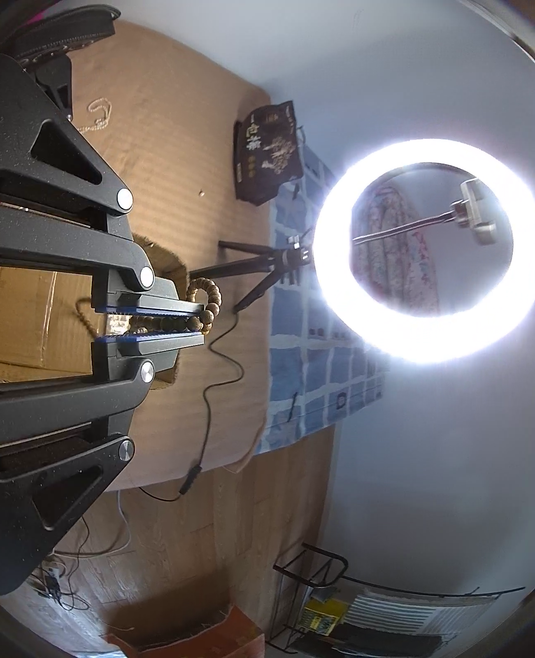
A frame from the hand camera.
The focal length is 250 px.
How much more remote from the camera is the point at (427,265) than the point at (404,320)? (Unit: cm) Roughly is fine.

Something like 63 centimetres.

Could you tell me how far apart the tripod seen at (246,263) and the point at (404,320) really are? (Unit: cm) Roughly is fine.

Close to 22 centimetres.

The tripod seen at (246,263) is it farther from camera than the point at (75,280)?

yes

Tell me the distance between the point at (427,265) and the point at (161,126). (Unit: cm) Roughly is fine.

Estimated: 98 centimetres.

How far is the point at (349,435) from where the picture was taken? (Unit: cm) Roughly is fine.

Maybe 141 centimetres.

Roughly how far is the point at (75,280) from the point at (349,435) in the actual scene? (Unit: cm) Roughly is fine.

Straight line: 159 centimetres.

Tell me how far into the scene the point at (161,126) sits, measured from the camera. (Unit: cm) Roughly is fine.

Roughly 33 centimetres.

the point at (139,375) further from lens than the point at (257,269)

no

